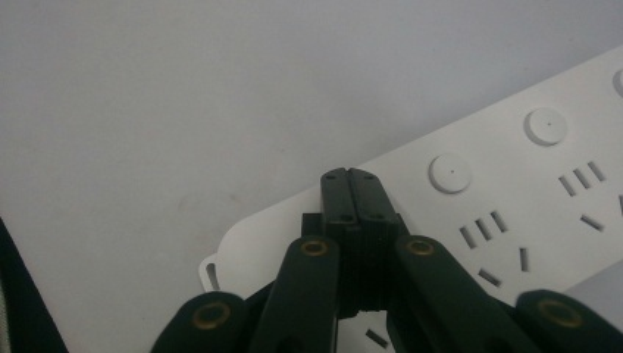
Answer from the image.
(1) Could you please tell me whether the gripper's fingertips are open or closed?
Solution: The gripper's fingertips are closed together.
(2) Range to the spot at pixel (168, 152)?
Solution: 15.0 cm
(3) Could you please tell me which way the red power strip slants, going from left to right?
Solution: It slants upward, but it's white, not red.
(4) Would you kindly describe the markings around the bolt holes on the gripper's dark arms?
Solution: Brownish-gold rings
